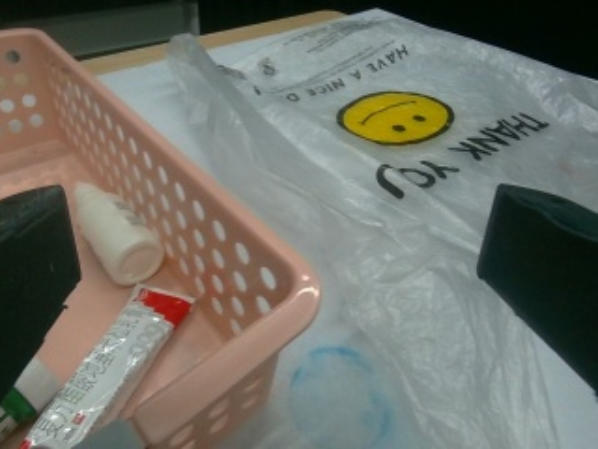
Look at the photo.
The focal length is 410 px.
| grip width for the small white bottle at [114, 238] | 0.029 m |
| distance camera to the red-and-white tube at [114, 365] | 0.173 m |
